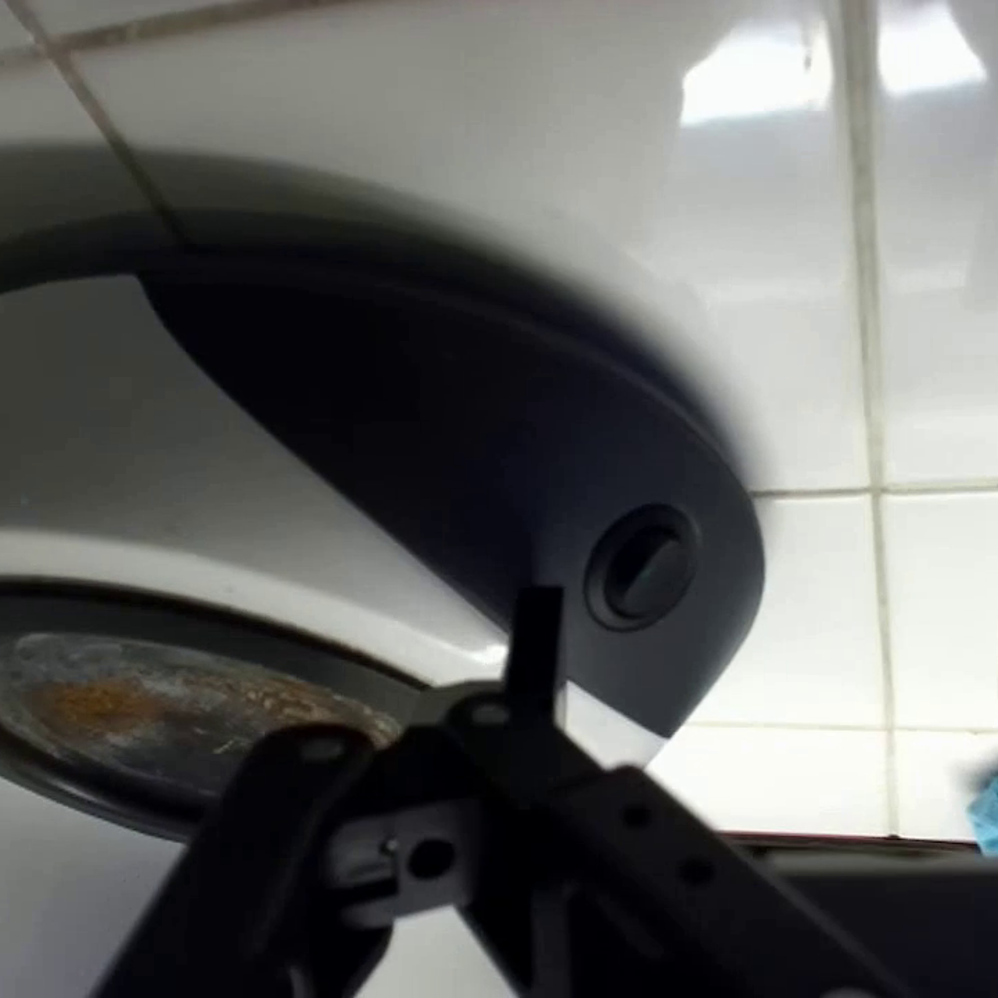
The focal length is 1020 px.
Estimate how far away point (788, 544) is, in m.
0.223
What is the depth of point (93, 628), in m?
0.165
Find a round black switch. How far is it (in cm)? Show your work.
Location: (642, 568)
Edges: (593, 616), (690, 520)
Size in pixels = sqrt((690 - 593)**2 + (616 - 520)**2) = 136 px
Actual size ~ 2.5 cm
Distance = focal length * actual size / size in pixels = 1020 * 2.5 / 136 = 18.8 cm
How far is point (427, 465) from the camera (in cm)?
15.3
